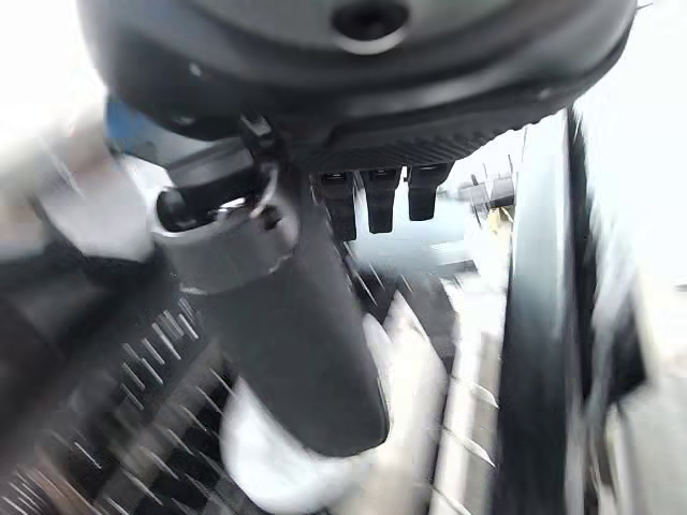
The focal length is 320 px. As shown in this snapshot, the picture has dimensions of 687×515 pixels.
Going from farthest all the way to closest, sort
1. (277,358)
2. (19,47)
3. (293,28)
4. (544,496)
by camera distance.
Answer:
(19,47)
(544,496)
(277,358)
(293,28)

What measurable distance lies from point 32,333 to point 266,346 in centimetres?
20.4

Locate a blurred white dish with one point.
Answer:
(413, 365)

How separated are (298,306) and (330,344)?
1.3cm

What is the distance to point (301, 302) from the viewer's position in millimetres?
64

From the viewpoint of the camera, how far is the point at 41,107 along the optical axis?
19.6cm

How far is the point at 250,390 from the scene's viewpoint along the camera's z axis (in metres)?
0.08

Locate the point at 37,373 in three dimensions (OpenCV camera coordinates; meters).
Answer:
(-0.179, 0.063, 0.188)

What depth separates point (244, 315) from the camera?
64mm

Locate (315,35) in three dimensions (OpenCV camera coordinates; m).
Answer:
(-0.004, -0.030, 0.043)

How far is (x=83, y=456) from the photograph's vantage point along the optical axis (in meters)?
0.21

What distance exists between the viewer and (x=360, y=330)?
7.8 centimetres

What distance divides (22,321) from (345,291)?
216mm

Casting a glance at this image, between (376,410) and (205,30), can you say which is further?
(376,410)

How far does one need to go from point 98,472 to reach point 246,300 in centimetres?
25.0

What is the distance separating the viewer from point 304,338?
0.07m

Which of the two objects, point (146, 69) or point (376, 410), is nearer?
point (146, 69)

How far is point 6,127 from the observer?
0.614ft
